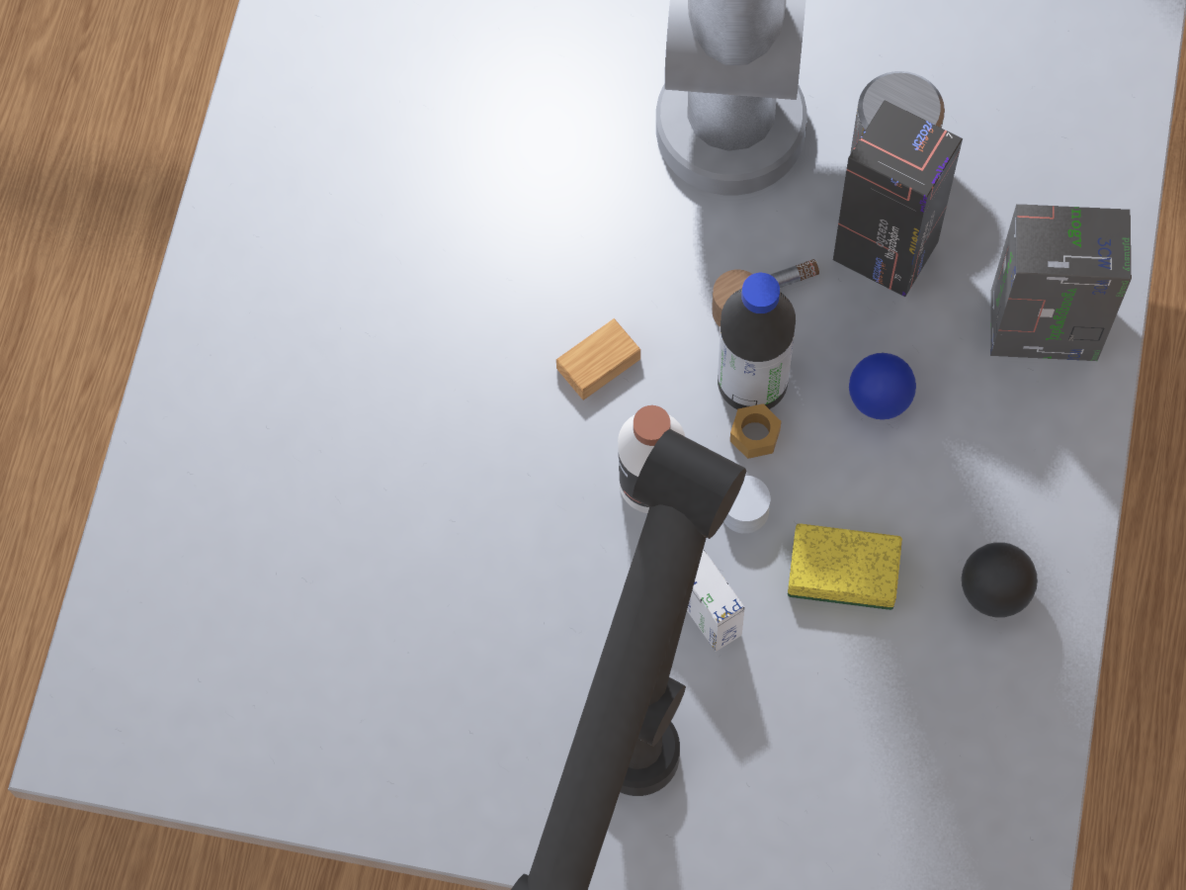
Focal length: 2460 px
Let me check the distance from the battery located at (797, 273) to point (870, 533).
[1] 0.53 m [2] 0.25 m
Answer:
[2]
What's the depth to the bottle located at (755, 343)?
[1] 0.37 m [2] 1.99 m [3] 1.13 m [4] 0.65 m
Answer:
[2]
Distance of point (878, 275) from the lens?
[1] 1.05 m [2] 2.14 m
Answer:
[2]
